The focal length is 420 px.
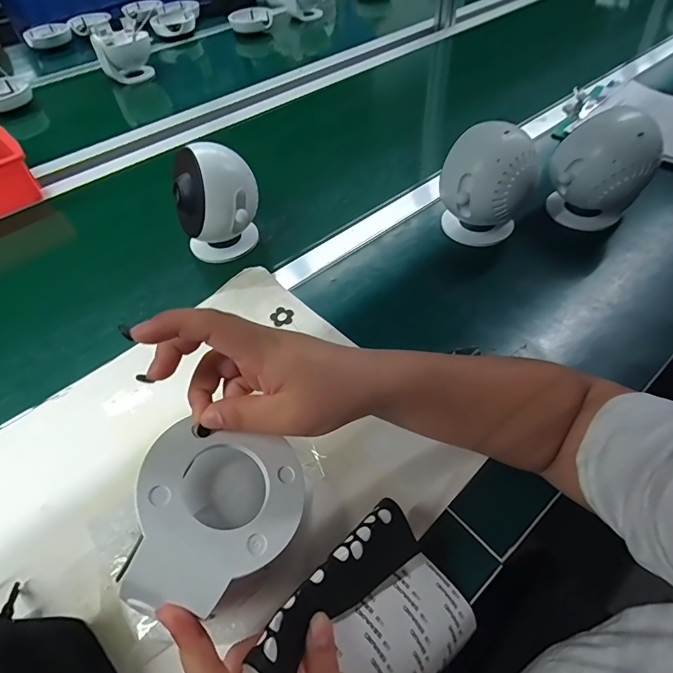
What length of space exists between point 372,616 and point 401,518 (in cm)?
6.2

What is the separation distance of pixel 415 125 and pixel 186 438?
132.4cm

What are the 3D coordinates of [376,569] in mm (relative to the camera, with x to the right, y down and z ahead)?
(26, 148, 269)

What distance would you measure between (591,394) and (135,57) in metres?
1.116

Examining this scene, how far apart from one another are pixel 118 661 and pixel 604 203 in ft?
2.203

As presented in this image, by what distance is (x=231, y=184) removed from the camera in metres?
0.492

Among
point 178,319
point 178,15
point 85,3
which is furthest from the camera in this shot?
point 85,3

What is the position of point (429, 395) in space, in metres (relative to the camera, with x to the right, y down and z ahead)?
(0.058, 0.037, 0.266)

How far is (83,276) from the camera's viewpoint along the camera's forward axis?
91.2 centimetres

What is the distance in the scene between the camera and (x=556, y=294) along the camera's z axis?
0.488 meters

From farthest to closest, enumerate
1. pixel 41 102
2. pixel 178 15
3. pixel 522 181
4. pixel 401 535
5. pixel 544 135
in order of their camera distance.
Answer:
pixel 178 15
pixel 41 102
pixel 544 135
pixel 522 181
pixel 401 535

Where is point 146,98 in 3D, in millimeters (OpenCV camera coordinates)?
(-461, -577, 1027)

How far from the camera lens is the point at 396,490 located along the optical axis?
0.355 metres

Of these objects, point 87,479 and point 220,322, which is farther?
point 87,479

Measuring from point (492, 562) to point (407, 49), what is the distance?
4.194 ft

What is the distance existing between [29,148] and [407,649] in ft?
3.869

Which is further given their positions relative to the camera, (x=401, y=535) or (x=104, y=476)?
(x=104, y=476)

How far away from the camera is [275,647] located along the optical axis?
0.214 meters

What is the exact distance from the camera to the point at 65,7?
1910 millimetres

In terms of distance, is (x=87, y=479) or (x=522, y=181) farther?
(x=522, y=181)

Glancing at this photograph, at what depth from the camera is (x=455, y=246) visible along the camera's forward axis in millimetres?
559

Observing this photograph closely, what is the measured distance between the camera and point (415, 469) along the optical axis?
0.364m

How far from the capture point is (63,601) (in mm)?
317
